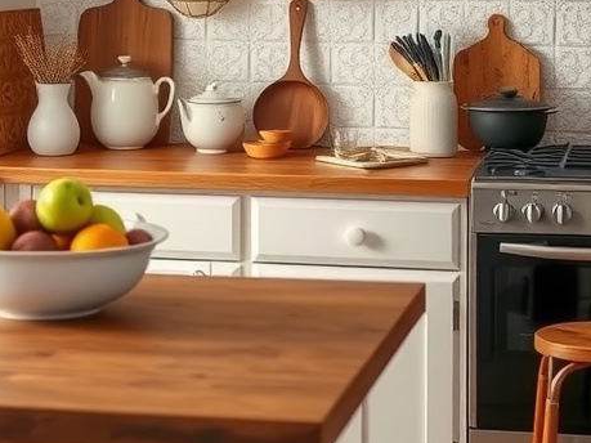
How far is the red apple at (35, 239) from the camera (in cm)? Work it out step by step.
Edges: (11, 248), (58, 248)
True size ≈ 6.8 cm
Size in pixels = 58 - 11 = 47 px
Focal length ≈ 1600 px
Depth = focal length · true size / size in pixels = 1600 · 6.8 / 47 = 231.5 cm
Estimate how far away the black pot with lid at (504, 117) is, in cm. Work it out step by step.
Edges: (465, 109), (554, 109)
True size ≈ 24.5 cm
Size in pixels = 554 - 465 = 89 px
Depth = focal length · true size / size in pixels = 1600 · 24.5 / 89 = 440.4 cm
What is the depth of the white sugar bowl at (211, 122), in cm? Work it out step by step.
Edges: (212, 82), (212, 154)
True size ≈ 20.8 cm
Size in pixels = 154 - 82 = 72 px
Depth = focal length · true size / size in pixels = 1600 · 20.8 / 72 = 462.2 cm
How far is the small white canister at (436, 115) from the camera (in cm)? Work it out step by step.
Edges: (433, 82), (433, 158)
True size ≈ 21.6 cm
Size in pixels = 158 - 82 = 76 px
Depth = focal length · true size / size in pixels = 1600 · 21.6 / 76 = 454.7 cm
